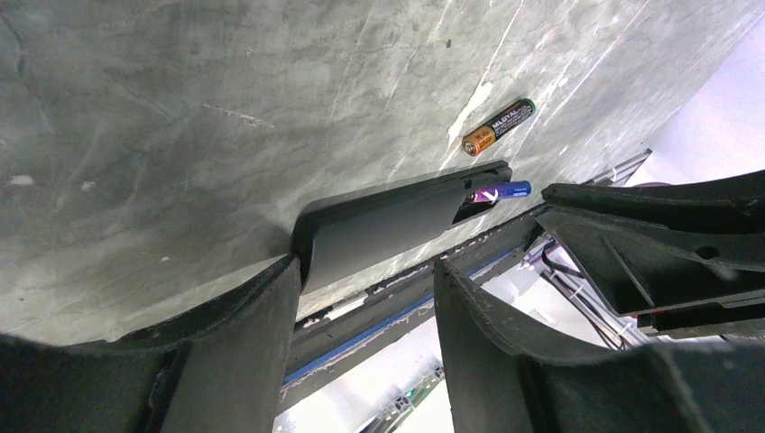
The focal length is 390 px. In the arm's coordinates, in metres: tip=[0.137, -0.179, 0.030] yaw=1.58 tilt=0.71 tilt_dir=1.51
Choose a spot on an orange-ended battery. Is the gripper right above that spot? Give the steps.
Orange-ended battery: pixel (519, 112)
Going straight down, the gripper lands at: (342, 239)
Offset right in the picture ≈ 0.108 m
Offset up in the picture ≈ 0.010 m
Picture right, in the arm's axes = (cos(yaw), sin(yaw)) = (cos(1.58), sin(1.58)) = (-0.009, 1.000)
Picture up, in the arm's axes = (-sin(yaw), cos(yaw)) = (-1.000, -0.009)
Move = offset right × picture right + offset up × picture up = 0.108 × (-0.009, 1.000) + 0.010 × (-1.000, -0.009) = (-0.011, 0.108) m
Target = tip + move = (0.137, -0.179) + (-0.011, 0.108) = (0.126, -0.071) m
Length of the move = √((-0.011)² + 0.108²) = 0.109 m
Lined up (within 0.02 m)? 0.109 ≥ 0.02, so no
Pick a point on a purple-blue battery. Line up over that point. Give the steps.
Purple-blue battery: pixel (511, 189)
Going straight down, the gripper lands at: (342, 239)
Offset right in the picture ≈ 0.117 m
Offset up in the picture ≈ -0.048 m, after correcting for the viewing angle (in raw pixels, the point is above the landing spot)
Picture right, in the arm's axes = (cos(yaw), sin(yaw)) = (cos(1.58), sin(1.58)) = (-0.009, 1.000)
Picture up, in the arm's axes = (-sin(yaw), cos(yaw)) = (-1.000, -0.009)
Move = offset right × picture right + offset up × picture up = 0.117 × (-0.009, 1.000) + (-0.048) × (-1.000, -0.009) = (0.047, 0.117) m
Target = tip + move = (0.137, -0.179) + (0.047, 0.117) = (0.184, -0.062) m
Length of the move = √(0.047² + 0.117²) = 0.126 m
Lined up already (within 0.02 m)? 0.126 ≥ 0.02, so no
